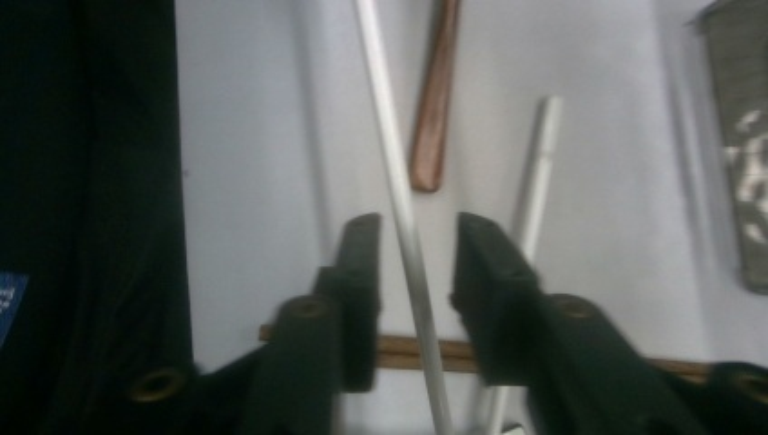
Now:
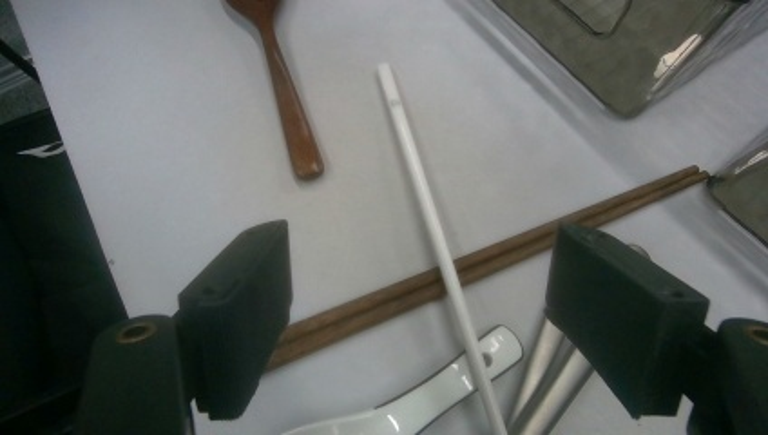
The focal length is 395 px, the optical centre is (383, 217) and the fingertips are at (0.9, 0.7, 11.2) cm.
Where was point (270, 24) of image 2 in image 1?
out of view
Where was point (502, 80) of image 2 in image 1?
[660, 181]
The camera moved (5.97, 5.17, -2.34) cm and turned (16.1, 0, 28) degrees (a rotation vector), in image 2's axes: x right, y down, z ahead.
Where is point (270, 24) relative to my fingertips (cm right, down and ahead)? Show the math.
In image 1: out of view, so can't triangulate
Depth by eye: about 23.9 cm
Right of the camera = (x - centre x) * depth / focal length = (270 - 383) * 23.9 / 395 = -6.8 cm
Down from the camera = (y - centre y) * depth / focal length = (24 - 217) * 23.9 / 395 = -11.7 cm
Offset = (right, down, depth) - fingertips = (-6.8, -11.7, 23.9) - (0.9, 0.7, 11.2) = (-7.7, -12.4, 12.7) cm
Between the fingers? no
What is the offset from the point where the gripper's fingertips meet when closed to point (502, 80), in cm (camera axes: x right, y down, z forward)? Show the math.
In image 1: (660, 181)
Lens distortion: small
Without the rotation = (660, 181) rotated by (-16.1, 0, -28) degrees = (629, 165)
Shift in x = 629 - 502 = 127 px
Pixels from centre = 629 - 383 = 246 px
Depth = (focal length * move right - pixels from centre * move ahead) / shift = (395 * 5.97 - 246 * (-2.34)) / 127 = (2358.15 - (-575.64)) / 127 = 2933.79 / 127 = 23.1 cm
Right of the camera = (x - centre x) * depth / focal length = (502 - 383) * 23.1 / 395 = 7.0 cm
Down from the camera = (y - centre y) * depth / focal length = (80 - 217) * 23.1 / 395 = -8.0 cm
Offset = (right, down, depth) - fingertips = (7.0, -8.0, 23.1) - (0.9, 0.7, 11.2) = (6.1, -8.7, 11.9) cm
Between the fingers? no
